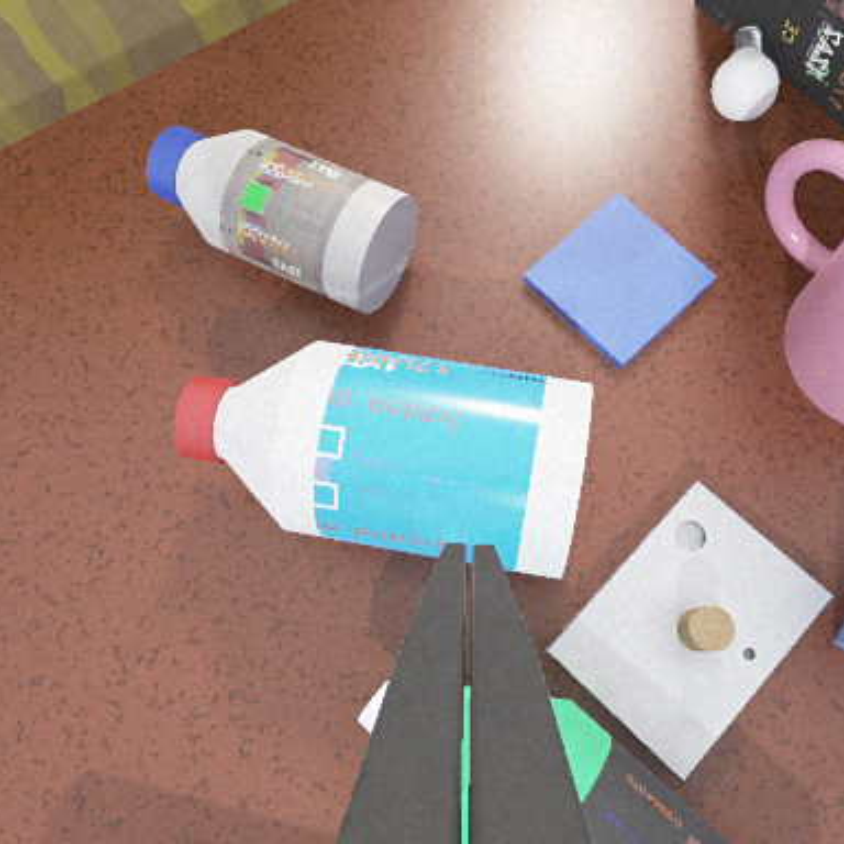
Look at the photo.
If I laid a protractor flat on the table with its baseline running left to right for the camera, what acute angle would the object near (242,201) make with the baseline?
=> roughly 27°
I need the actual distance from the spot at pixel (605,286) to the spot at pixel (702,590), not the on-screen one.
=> roughly 12.6 cm
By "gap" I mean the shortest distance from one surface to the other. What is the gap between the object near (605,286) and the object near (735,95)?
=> roughly 5.9 cm
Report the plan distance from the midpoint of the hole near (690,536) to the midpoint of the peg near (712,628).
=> roughly 3.3 cm
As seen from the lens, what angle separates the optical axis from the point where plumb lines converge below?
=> roughly 18°
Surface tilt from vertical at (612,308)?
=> roughly 90°
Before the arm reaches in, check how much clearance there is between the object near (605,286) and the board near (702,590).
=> roughly 5.4 cm
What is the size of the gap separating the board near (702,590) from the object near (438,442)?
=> roughly 1.6 cm
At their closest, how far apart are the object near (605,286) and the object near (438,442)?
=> roughly 3.2 cm
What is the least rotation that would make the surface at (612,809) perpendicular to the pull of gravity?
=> roughly 34°
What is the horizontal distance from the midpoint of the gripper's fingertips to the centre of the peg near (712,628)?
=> roughly 7.6 cm
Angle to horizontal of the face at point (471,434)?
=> roughly 2°
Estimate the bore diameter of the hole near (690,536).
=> roughly 1.1 cm
